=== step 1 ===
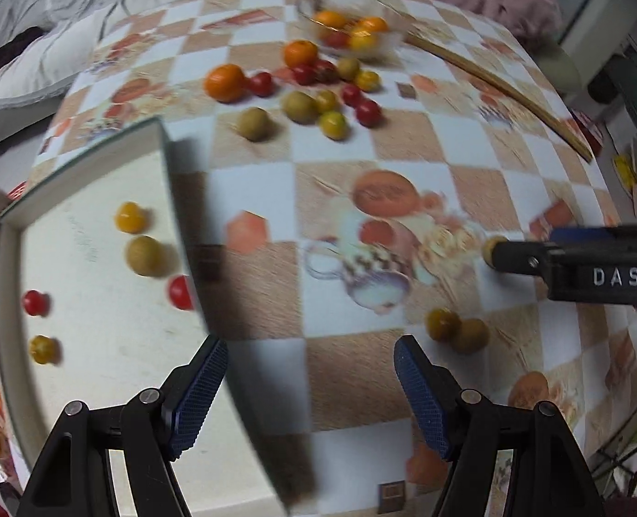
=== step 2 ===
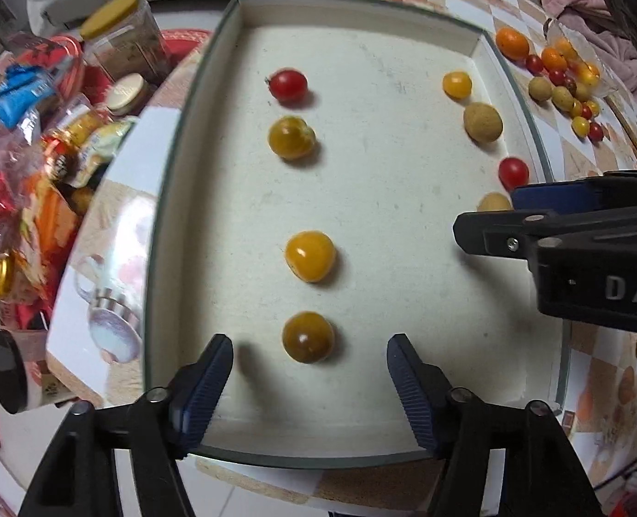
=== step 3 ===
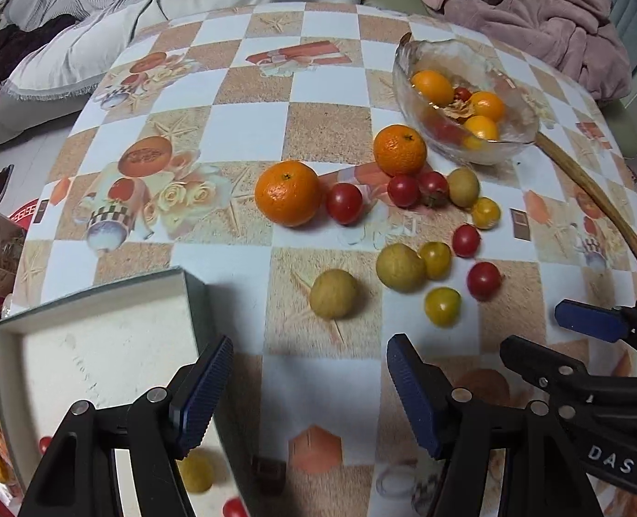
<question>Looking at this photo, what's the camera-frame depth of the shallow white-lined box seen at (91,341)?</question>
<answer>14.0 centimetres.</answer>
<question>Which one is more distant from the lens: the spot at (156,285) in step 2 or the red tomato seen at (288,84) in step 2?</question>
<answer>The red tomato seen at (288,84) in step 2.</answer>
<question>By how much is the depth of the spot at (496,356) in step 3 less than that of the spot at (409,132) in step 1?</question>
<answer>7.6 centimetres.</answer>
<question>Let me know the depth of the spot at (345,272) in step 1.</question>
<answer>18.6 centimetres.</answer>
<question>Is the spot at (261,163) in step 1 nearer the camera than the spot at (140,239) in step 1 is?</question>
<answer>No.</answer>
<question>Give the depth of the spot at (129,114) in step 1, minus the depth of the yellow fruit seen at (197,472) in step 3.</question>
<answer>11.6 centimetres.</answer>
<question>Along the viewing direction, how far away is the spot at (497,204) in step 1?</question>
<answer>21.3 centimetres.</answer>
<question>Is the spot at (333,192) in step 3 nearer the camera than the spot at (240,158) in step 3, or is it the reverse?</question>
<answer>The spot at (333,192) in step 3.</answer>
